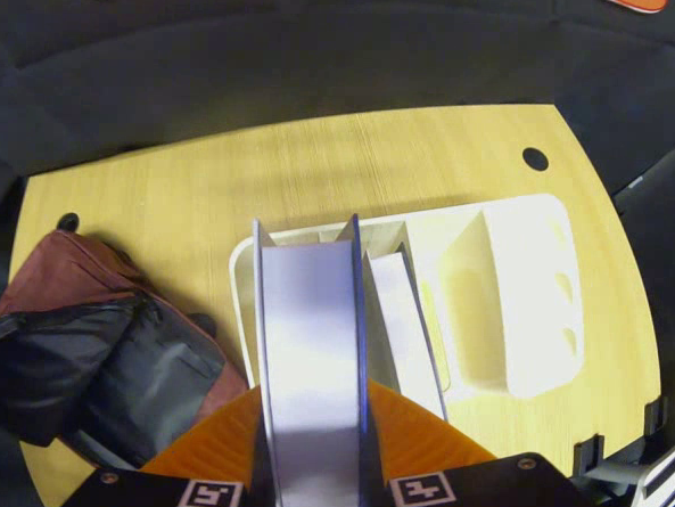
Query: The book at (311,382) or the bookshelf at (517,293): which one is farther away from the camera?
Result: The bookshelf, I'd say.
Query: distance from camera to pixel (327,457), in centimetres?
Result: About 11.0 cm.
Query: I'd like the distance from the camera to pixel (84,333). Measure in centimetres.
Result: Depth: 32.8 cm.
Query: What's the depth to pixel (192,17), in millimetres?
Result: 262 mm from the camera.
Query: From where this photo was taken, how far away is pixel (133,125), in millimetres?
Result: Looks like 451 mm.
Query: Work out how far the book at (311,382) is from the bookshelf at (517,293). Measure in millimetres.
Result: Around 300 mm.
